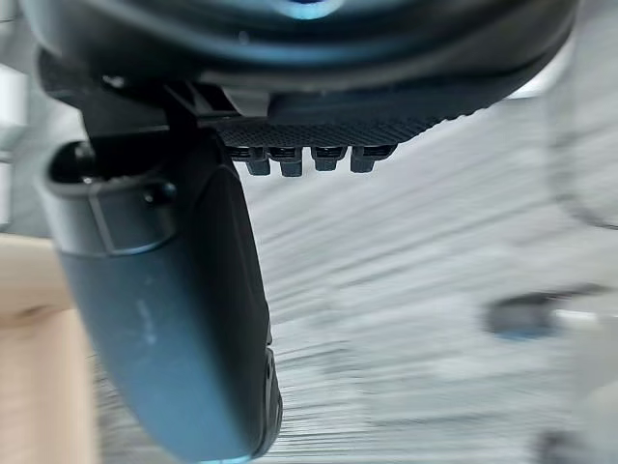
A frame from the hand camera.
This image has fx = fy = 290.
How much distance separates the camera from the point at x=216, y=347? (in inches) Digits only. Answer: 2.5
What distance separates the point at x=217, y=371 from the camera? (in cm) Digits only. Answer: 6.6
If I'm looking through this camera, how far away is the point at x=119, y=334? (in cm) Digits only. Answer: 5.8
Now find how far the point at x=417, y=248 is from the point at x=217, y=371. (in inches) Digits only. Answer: 22.8
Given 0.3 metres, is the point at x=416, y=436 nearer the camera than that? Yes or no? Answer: No
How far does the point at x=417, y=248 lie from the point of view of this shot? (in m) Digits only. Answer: 0.596
